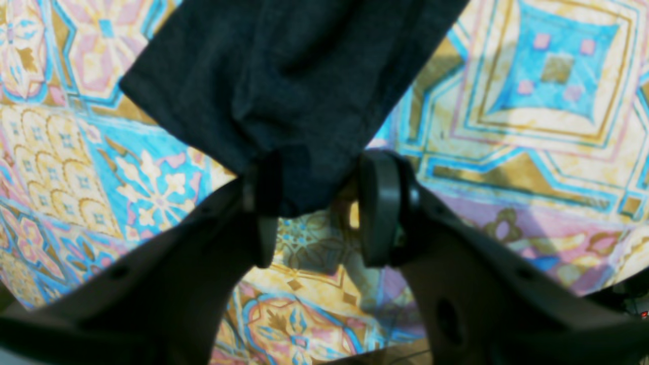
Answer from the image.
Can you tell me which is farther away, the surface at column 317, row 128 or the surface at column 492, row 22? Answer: It would be the surface at column 317, row 128.
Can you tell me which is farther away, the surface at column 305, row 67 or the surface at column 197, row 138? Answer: It would be the surface at column 197, row 138.
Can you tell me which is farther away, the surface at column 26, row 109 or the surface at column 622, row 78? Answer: It would be the surface at column 26, row 109.
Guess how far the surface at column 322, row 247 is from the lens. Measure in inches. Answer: Roughly 5.4 inches.
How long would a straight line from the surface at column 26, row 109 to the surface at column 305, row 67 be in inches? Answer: About 7.4 inches.
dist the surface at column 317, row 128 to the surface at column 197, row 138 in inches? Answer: About 2.1 inches.
